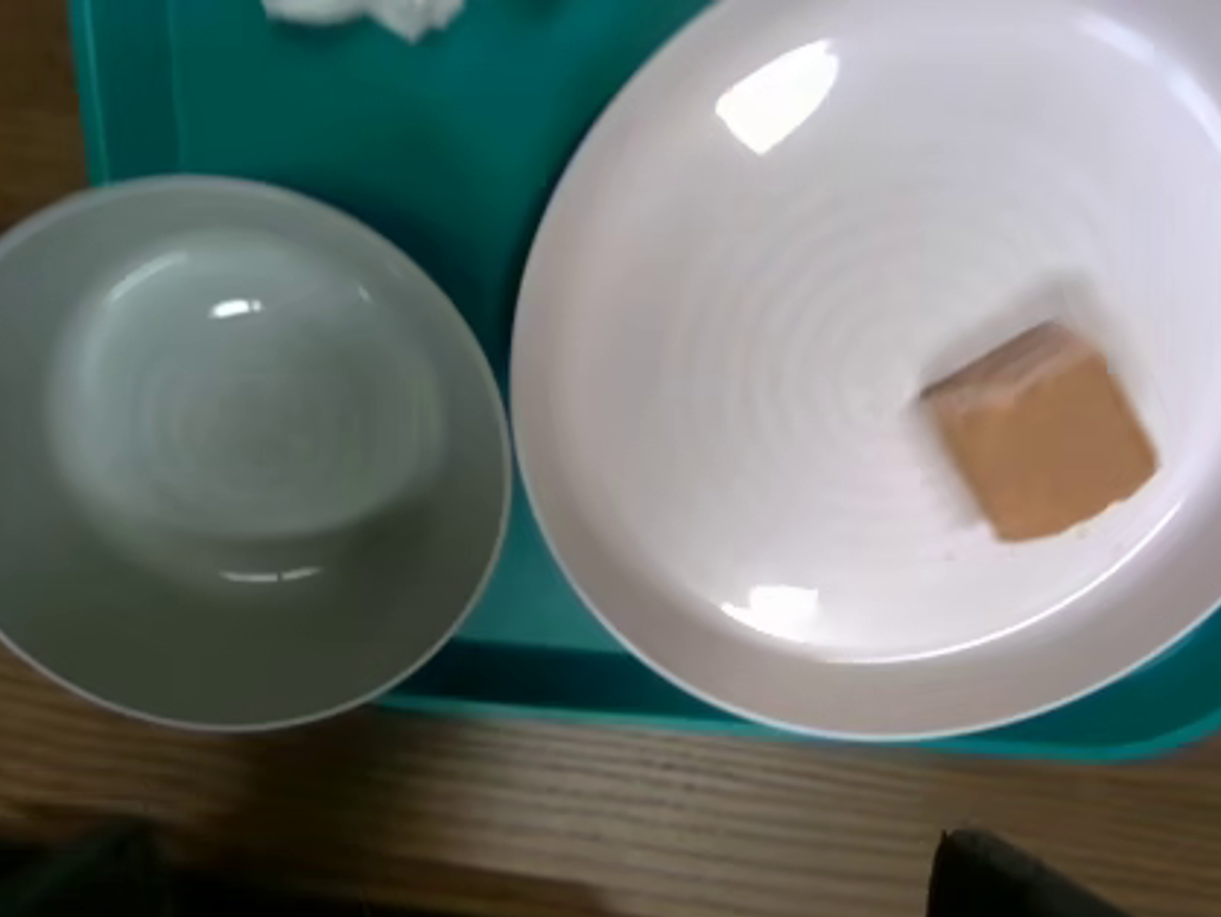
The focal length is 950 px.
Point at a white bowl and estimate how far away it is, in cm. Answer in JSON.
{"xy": [205, 427], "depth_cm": 23.4}
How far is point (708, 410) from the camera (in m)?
0.235
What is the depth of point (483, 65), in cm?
21.1
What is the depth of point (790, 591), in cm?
25.2
